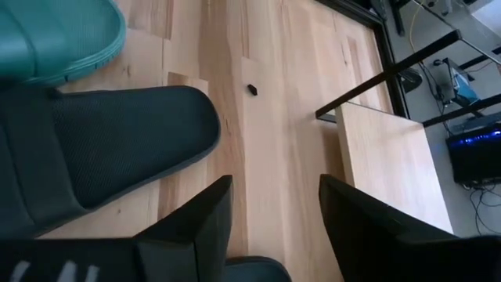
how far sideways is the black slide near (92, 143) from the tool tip Left by 12.9cm.
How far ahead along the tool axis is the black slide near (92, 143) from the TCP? Around 7.5cm.
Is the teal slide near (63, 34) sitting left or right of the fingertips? Left.
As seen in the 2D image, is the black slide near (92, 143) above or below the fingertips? Above.
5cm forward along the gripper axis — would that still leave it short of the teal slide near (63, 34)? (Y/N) Y.
